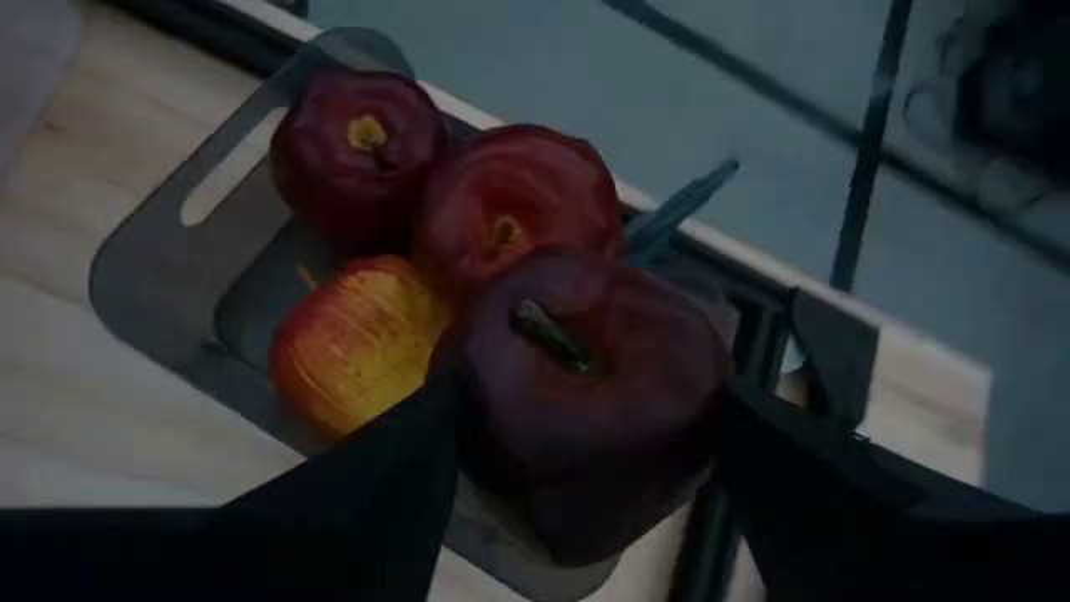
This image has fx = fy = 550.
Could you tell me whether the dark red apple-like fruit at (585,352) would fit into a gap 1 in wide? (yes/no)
no
